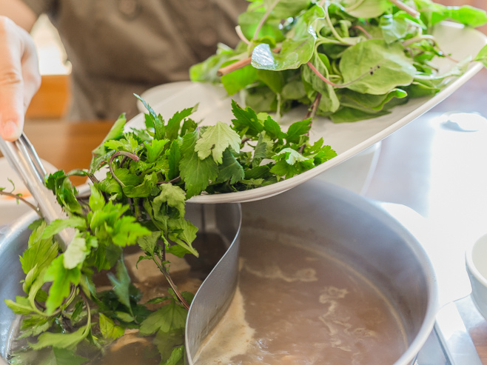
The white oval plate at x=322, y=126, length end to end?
298 millimeters
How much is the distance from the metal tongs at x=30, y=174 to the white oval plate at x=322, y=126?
241 millimeters
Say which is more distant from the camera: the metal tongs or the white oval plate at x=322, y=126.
the white oval plate
